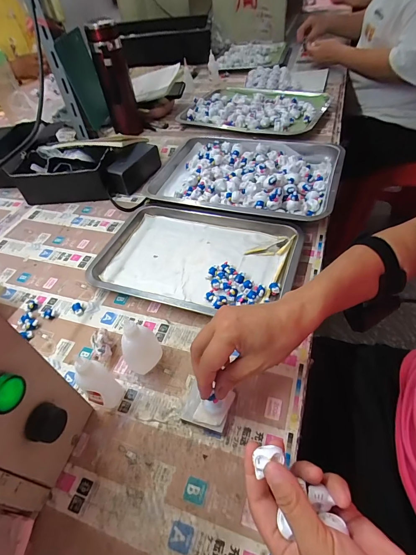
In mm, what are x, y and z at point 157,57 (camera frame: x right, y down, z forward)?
(-181, -787, 1126)

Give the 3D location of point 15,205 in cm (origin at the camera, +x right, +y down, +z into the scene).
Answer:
(-41.9, -15.6, 68.3)

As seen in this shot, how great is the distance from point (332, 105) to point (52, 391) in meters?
0.821

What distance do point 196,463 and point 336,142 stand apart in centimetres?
65.7

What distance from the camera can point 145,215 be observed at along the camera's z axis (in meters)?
0.599

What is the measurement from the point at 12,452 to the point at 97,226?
431mm

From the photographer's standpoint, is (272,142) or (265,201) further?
(272,142)

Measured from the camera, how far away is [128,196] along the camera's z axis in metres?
0.658

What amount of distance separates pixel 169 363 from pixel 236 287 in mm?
143

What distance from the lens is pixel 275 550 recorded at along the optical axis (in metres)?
0.236

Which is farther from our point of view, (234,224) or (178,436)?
(234,224)

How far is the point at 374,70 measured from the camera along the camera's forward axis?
2.694ft

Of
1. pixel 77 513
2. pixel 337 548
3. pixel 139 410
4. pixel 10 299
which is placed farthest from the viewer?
pixel 10 299

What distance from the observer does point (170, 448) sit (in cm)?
32.7

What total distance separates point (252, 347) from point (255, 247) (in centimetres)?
25.7

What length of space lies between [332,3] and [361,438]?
1.436 m

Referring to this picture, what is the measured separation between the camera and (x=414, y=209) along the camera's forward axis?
148.0 centimetres

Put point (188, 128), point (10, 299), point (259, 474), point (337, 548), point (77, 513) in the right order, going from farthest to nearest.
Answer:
point (188, 128) > point (10, 299) > point (77, 513) > point (259, 474) > point (337, 548)

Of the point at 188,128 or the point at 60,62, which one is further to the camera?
the point at 188,128

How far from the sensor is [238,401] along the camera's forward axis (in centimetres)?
35.3

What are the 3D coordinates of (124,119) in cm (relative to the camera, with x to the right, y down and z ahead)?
(-20.4, -38.9, 77.1)

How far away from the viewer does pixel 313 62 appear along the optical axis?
0.890m

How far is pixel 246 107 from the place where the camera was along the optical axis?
29.45 inches
